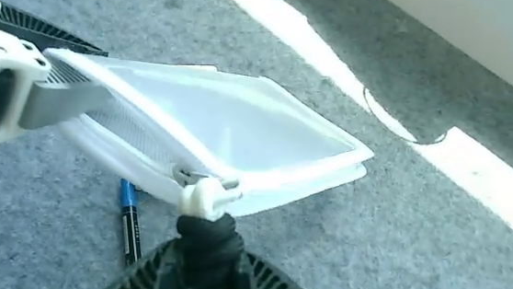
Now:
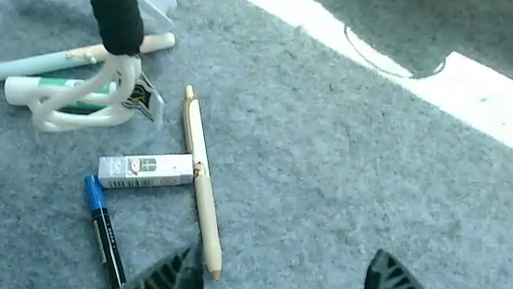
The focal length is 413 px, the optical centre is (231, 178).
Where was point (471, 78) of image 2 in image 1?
[467, 153]
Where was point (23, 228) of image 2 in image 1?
[61, 212]
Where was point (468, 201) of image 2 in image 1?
[449, 258]
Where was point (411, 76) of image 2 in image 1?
[415, 141]
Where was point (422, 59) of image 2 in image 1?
[427, 128]
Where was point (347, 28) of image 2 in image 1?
[365, 89]
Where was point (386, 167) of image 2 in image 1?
[382, 217]
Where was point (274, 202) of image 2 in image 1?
[280, 229]
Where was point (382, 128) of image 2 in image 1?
[384, 182]
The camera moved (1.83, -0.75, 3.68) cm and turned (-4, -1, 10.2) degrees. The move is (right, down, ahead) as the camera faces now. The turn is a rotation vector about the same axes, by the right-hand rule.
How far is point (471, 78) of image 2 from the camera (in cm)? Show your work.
In image 1: (467, 153)
Lens distortion: small
Corrected for the turn = (467, 153) rotated by (4, 1, -10.2) degrees = (468, 81)
Disparity in x = 468 − 471 = -3 px, too small to triangulate
Estimated depth ≈ 35.2 cm
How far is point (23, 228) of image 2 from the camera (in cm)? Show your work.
In image 1: (61, 212)
Lens distortion: small
Corrected for the turn = (61, 212) rotated by (4, 1, -10.2) degrees = (76, 212)
Disparity in x = 76 − 23 = 53 px
Pixels from centre = 76 − 231 = -155 px
Depth = (focal length × move right − pixels from centre × move ahead) / disparity = (413 × 1.83 − (-155) × 3.68) / 53 = (755.79 − (-570.4)) / 53 = 1326.19 / 53 = 25.0 cm
